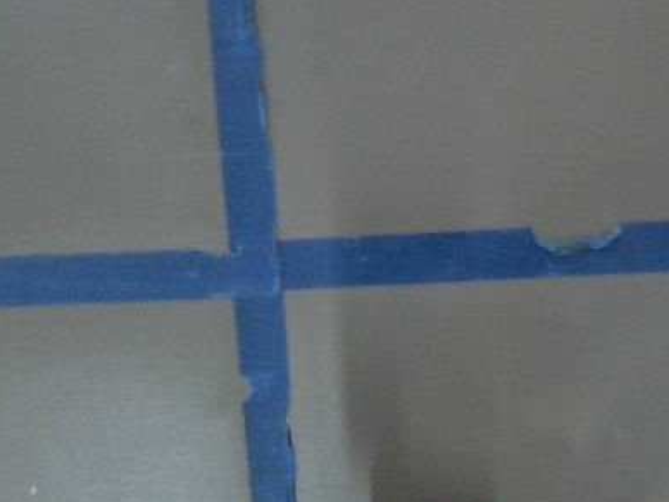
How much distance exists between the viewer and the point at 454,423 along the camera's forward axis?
0.16m

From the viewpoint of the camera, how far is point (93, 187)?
159 millimetres

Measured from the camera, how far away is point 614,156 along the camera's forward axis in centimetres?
14.7

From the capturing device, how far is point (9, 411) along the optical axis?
0.17 meters

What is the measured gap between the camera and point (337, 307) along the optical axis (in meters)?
0.16

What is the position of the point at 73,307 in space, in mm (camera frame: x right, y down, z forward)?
(-51, 11, 162)

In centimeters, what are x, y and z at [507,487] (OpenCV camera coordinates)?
(3.5, 4.8, 15.7)

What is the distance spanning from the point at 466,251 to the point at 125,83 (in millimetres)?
71

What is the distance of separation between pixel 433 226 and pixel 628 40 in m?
0.05

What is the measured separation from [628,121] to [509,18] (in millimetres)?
29

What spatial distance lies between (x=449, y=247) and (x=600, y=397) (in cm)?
4.2

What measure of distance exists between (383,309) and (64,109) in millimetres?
71

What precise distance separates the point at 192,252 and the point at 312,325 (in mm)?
27

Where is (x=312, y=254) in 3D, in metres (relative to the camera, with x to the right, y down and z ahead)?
(-0.004, 0.001, 0.155)

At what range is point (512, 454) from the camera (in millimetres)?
156

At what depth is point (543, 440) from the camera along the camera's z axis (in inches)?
6.09

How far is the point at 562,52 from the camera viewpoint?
146 millimetres

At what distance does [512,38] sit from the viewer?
14.7cm
